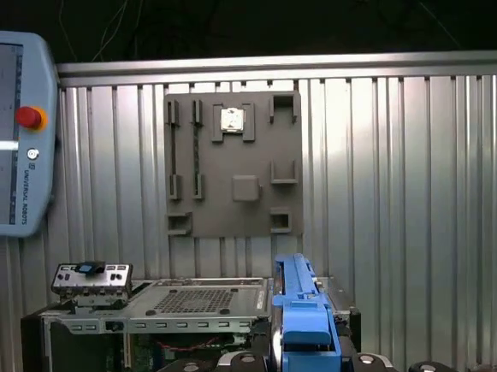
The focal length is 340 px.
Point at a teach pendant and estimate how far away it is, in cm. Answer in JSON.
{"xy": [21, 129], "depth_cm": 47.8}
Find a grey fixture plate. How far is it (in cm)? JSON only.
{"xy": [233, 162], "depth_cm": 50.8}
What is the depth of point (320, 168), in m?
0.513
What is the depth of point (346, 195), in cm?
51.4
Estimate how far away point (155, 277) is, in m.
0.522
